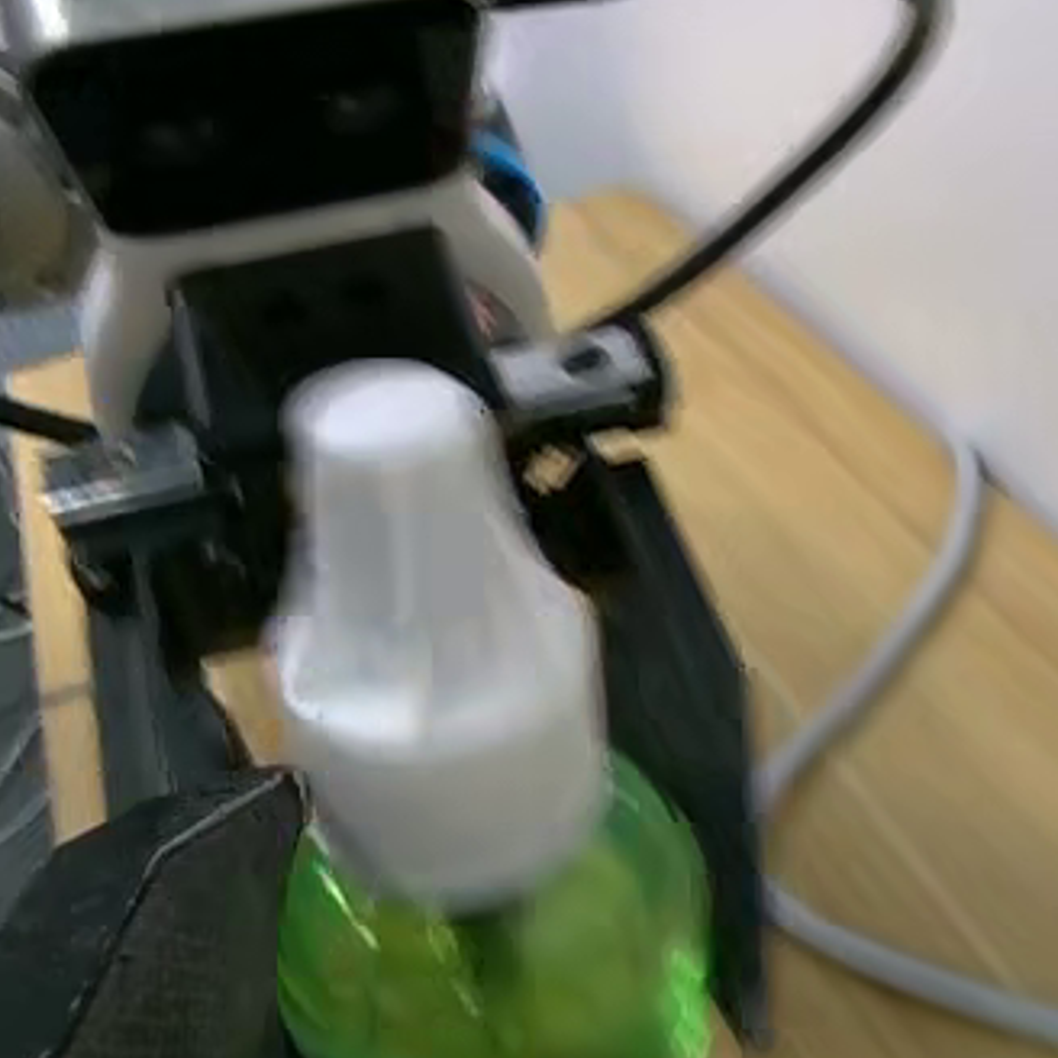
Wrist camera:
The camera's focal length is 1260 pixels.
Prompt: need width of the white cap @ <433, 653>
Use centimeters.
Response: about 2.8 cm

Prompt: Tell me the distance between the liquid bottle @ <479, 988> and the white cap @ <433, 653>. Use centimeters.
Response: about 3.9 cm

